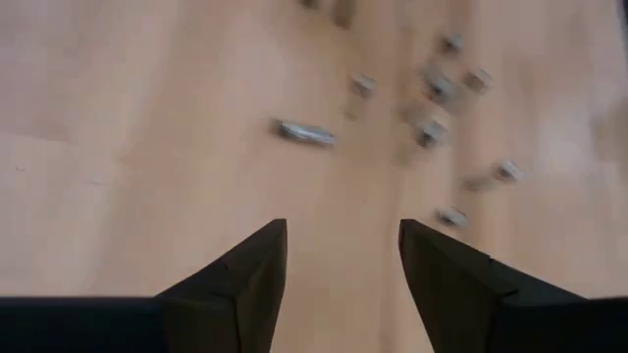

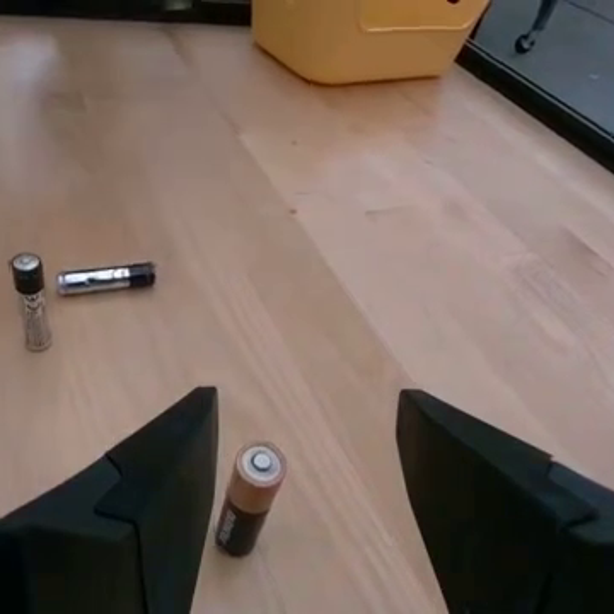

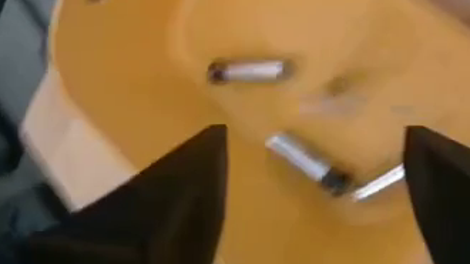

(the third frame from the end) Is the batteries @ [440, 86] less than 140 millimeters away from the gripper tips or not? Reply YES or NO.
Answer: NO.
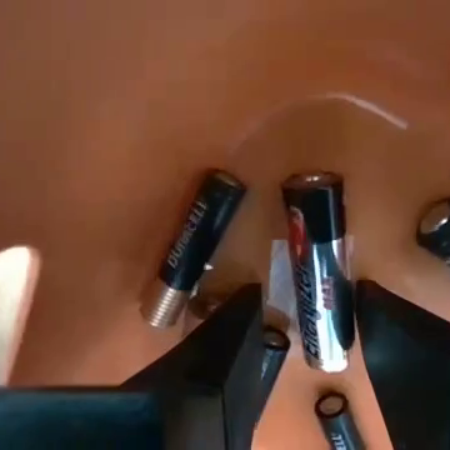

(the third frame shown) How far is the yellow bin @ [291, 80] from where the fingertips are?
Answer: 146 millimeters.
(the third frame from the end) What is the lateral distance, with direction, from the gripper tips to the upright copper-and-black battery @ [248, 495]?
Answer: 14 millimeters left.
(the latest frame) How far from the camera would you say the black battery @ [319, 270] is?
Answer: 92 millimeters.
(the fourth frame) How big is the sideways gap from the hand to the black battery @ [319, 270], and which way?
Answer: 1 millimeter right.
